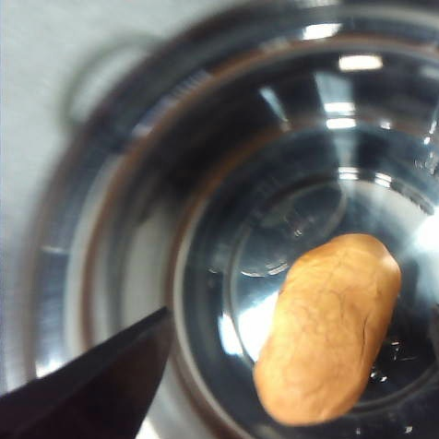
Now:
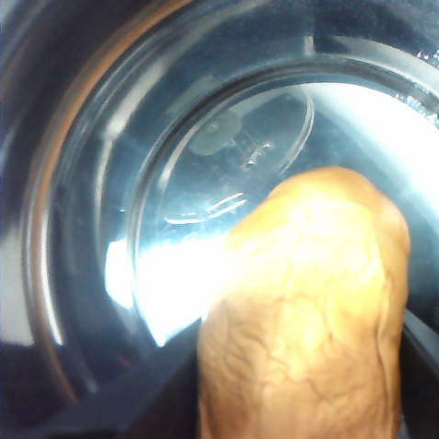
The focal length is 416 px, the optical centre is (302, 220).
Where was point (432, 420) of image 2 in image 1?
on the gripper
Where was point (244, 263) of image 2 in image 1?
[306, 271]
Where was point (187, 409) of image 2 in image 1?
on the gripper
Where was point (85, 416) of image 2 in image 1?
on the gripper
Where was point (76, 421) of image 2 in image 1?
on the gripper
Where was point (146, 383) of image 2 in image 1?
on the gripper
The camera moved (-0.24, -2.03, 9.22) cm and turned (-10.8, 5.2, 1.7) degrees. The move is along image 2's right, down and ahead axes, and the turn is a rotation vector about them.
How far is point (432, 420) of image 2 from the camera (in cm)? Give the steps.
Same point in image 1: it moves with the camera, so can't triangulate
Depth by eye ≈ 8.0 cm
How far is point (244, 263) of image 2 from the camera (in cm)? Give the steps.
Same point in image 1: (306, 271)
Lens distortion: small
Without the rotation = (306, 271) rotated by (10.8, -5.2, -1.7) degrees = (268, 193)
Disparity in y = 193 - 263 = -70 px
Pixels from centre = 193 - 220 = -27 px
Depth = (focal length × move down - pixels from centre × move ahead) / disparity = (416 × (-2.03) - (-27) × 9.22) / (-70) = (-844.48 - (-248.94)) / (-70) = -595.54 / (-70) = 8.5 cm
